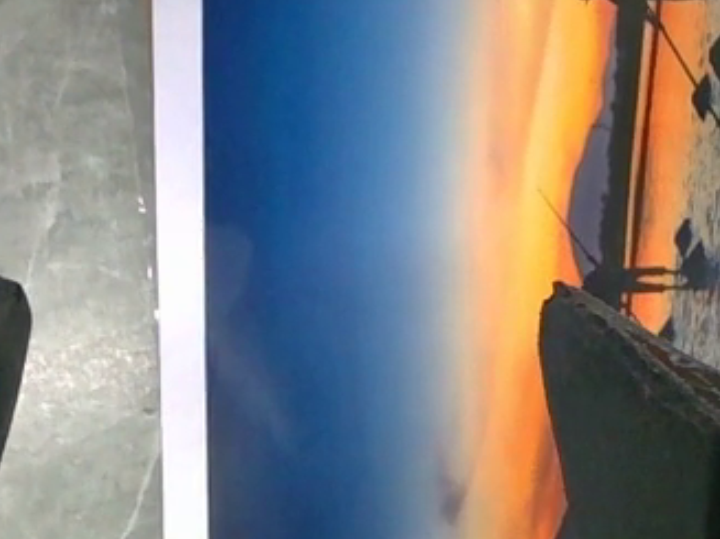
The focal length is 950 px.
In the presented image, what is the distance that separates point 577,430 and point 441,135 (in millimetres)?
227

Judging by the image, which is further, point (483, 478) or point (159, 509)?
point (483, 478)

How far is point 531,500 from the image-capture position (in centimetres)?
40.2

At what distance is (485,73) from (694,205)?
0.10m

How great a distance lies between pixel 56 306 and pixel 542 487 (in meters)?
0.21

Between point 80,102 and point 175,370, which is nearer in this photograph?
point 80,102

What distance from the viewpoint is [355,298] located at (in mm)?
356

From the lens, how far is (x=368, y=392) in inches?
14.50

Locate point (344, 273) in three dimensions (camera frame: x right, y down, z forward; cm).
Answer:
(-0.6, 0.1, 35.2)

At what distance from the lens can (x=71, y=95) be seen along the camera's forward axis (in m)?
0.31

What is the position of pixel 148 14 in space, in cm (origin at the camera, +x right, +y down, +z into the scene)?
(-7.1, -8.6, 31.1)

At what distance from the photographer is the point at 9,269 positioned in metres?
0.33

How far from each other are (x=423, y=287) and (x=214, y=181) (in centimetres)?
8.9

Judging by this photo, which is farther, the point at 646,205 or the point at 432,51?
the point at 646,205

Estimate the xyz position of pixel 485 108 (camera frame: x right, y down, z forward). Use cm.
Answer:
(4.5, -5.9, 34.7)

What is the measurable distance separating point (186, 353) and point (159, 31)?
11.5 cm

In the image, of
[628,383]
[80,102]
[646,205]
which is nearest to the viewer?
[628,383]

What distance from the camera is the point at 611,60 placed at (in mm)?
354

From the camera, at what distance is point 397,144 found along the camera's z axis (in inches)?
13.49

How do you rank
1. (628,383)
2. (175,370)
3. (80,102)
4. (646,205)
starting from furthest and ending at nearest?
(646,205), (175,370), (80,102), (628,383)

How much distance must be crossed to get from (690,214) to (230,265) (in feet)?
0.60

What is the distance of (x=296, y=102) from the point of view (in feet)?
1.08

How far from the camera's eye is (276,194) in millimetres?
337
